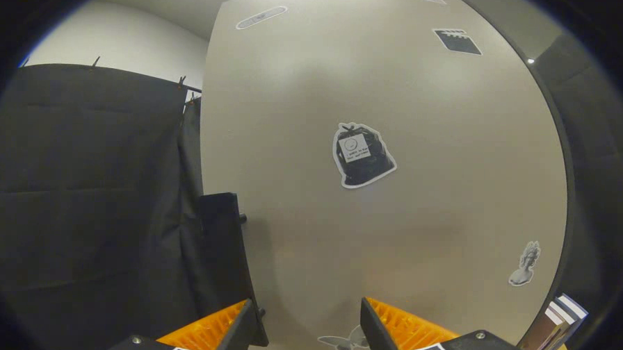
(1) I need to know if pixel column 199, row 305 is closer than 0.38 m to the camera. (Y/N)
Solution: N.
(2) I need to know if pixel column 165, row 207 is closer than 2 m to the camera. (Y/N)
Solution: Y.
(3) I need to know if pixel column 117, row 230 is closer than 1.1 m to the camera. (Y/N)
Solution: Y.
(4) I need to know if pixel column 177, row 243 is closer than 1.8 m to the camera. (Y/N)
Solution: Y.
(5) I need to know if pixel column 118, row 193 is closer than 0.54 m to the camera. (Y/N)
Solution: N.
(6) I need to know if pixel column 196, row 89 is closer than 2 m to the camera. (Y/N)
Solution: Y.
